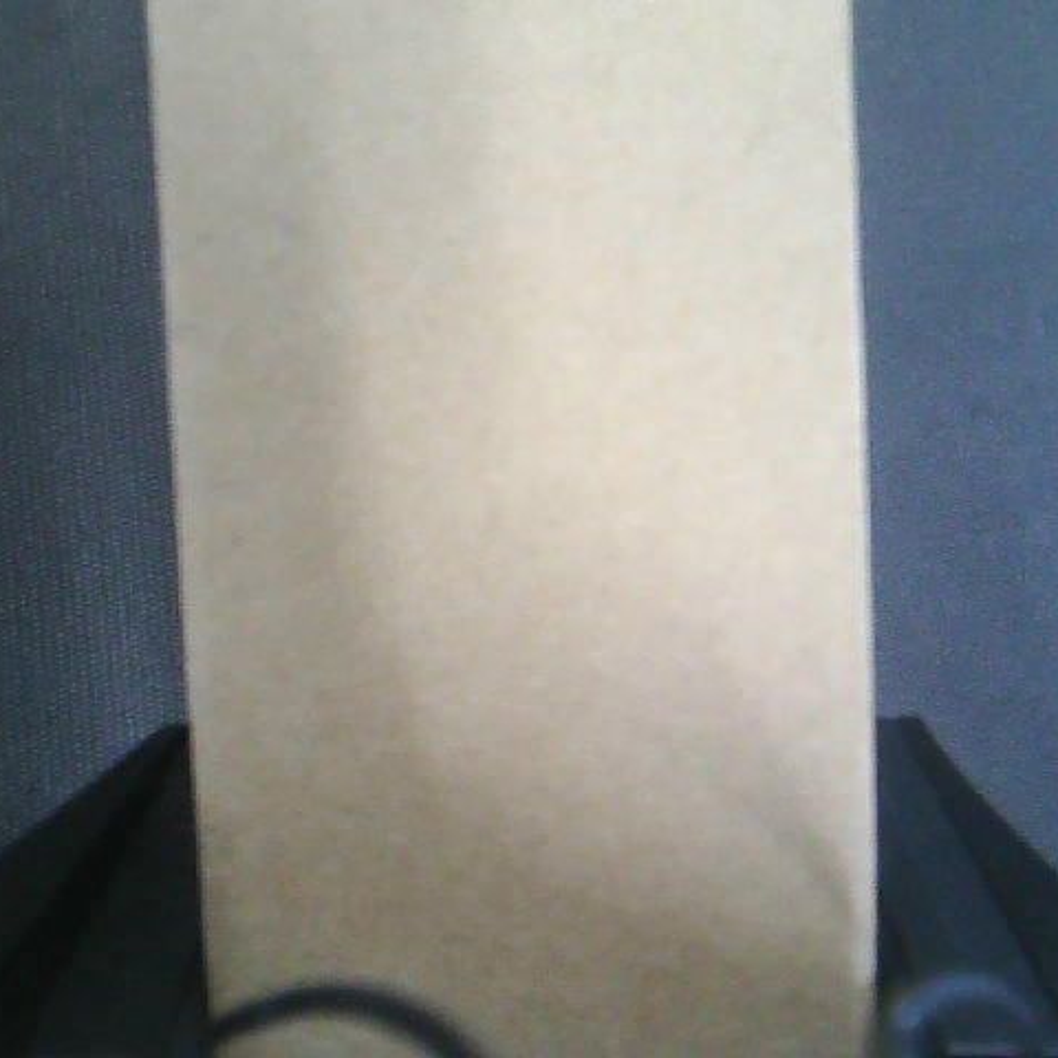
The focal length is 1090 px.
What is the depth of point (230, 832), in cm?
7.7
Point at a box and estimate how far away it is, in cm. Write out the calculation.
Position in the image: (505, 486)
Edges: (182, 539), (865, 517)
Span in the image = √((865 − 182)² + (539 − 517)²) = 683 px
Actual span ≈ 4.9 cm
Distance from the camera = focal length × actual span ÷ span in the image = 1090 × 4.9 ÷ 683 = 7.8 cm
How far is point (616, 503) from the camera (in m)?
0.078
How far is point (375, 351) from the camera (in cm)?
7.8
